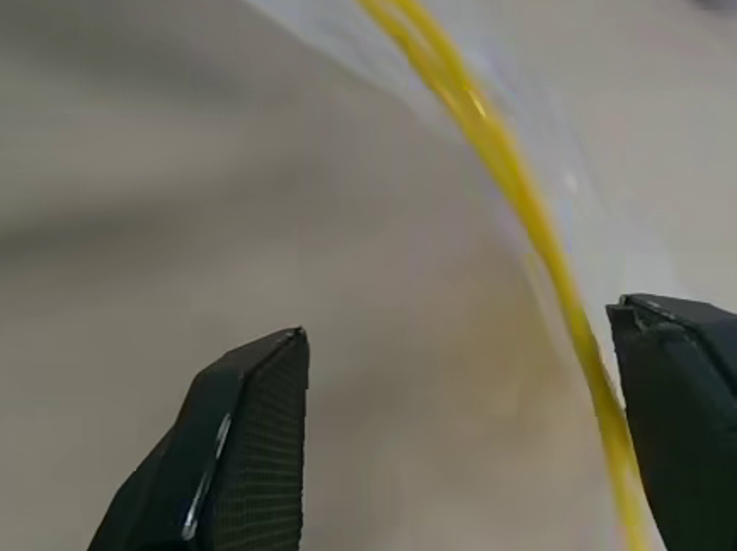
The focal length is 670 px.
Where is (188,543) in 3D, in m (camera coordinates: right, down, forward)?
(-0.016, 0.024, 0.061)

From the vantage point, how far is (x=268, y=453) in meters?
0.080

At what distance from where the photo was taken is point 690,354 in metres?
0.073

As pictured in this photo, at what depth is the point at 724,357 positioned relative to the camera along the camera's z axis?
0.068 m

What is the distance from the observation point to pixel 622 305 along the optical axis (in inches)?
3.77

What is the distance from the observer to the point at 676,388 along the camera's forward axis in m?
0.073

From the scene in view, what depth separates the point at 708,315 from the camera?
7.7 centimetres

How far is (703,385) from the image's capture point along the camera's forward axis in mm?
68

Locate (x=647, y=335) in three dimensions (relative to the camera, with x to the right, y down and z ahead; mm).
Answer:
(35, 8, 82)

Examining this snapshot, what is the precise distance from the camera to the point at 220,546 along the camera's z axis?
0.210 feet

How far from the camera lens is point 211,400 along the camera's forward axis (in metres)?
0.076
